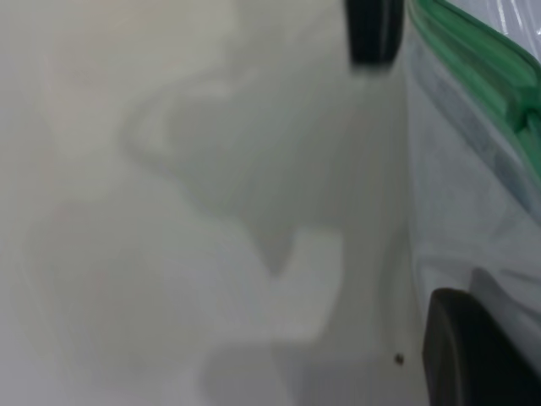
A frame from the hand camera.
<question>Tell me the distance between the camera and the point at (180, 282).</question>
<answer>I'd estimate 26.8 cm.</answer>
<question>Pick the farther one: the point at (252, 351) or the point at (322, 65).</question>
<answer>The point at (322, 65) is further.</answer>
<question>From where the camera is, is the point at (111, 329) the more distant one compared to the point at (106, 96)? Write 1 for yes and 0 for no.</question>
<answer>0</answer>
<question>how about the point at (379, 182), is it farther than 40 cm from the camera
Write 1 for yes and 0 for no.</question>
<answer>0</answer>
<question>From the camera, how far is the point at (258, 227)?</question>
<answer>27.7 cm from the camera.</answer>
<question>Estimate the real-world distance between the point at (180, 282) and the point at (322, 65).</question>
<answer>Roughly 15.0 cm in a straight line.</answer>
